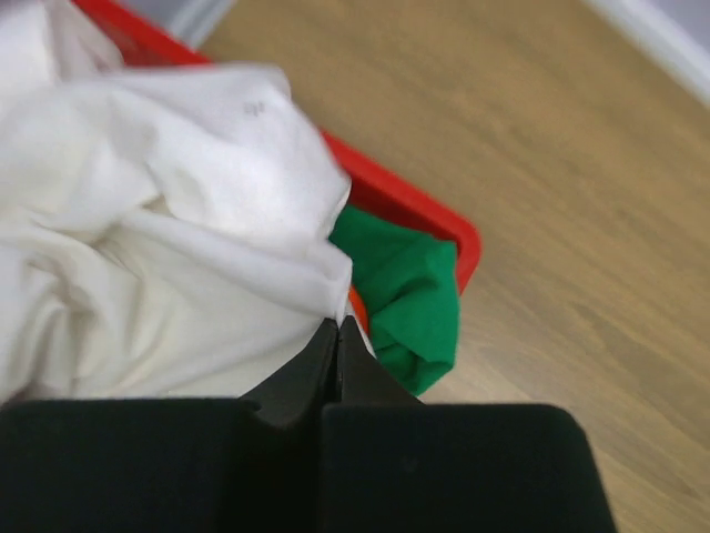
What's the camera-distance offset of the red basket at 416,205 beyond the white t-shirt at 165,222?
(A) 8.2 centimetres (B) 39.0 centimetres (C) 3.7 centimetres (D) 17.8 centimetres
A
What's the camera-distance offset of point 615,61 beyond point 188,305?
(A) 9.7 centimetres (B) 19.0 centimetres
B
What's the camera-distance offset of point 607,312 beyond point 430,292?
(A) 31.5 centimetres (B) 15.1 centimetres (C) 65.7 centimetres (D) 7.3 centimetres
B
Would you say point 98,87 is behind point 351,234, depth-wise, from the camera's view?
(A) Yes (B) No
B
Has point 641,376 got more than 68 centimetres of space between it and the camera?
(A) Yes (B) No
B
